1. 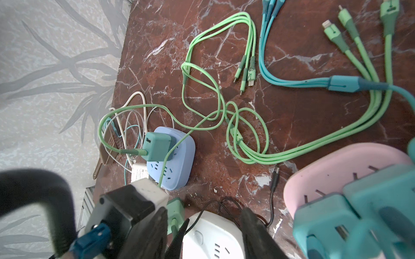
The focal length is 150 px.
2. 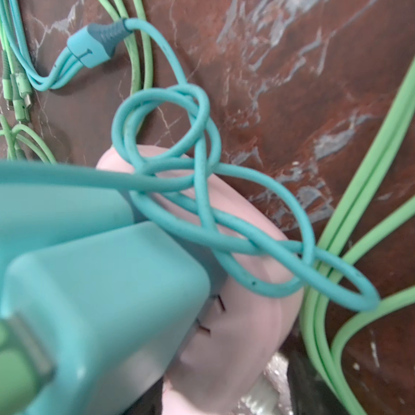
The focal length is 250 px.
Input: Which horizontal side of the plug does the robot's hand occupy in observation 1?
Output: left
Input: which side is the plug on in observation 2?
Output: left
